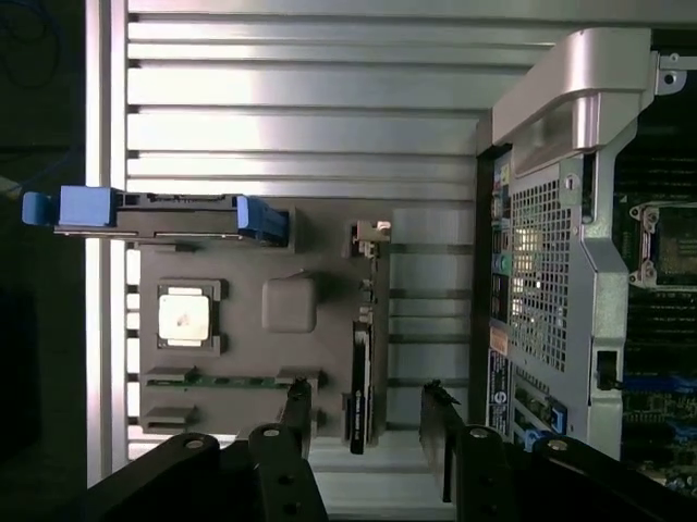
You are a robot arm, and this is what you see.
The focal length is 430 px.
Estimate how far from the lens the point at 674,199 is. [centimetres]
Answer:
About 35.4 cm.
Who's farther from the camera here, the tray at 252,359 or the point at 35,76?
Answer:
The point at 35,76.
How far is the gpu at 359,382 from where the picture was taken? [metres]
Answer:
About 0.302 m.
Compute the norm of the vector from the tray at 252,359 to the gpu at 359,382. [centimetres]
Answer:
About 11.9 cm.
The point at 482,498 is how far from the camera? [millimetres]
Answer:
About 75 mm.
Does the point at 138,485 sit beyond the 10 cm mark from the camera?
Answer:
Nope.
